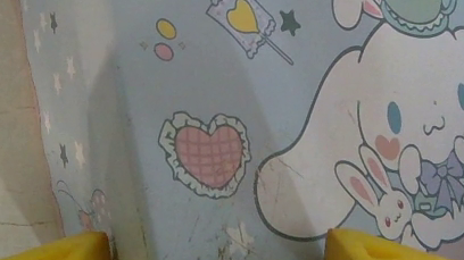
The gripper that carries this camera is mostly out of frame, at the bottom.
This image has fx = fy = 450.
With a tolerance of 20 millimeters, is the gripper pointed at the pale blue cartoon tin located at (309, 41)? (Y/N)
N
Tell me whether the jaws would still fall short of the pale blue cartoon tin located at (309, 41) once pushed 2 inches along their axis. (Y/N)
N
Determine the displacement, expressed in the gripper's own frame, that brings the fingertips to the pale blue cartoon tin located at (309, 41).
right 21 millimeters, up 38 millimeters and forward 27 millimeters
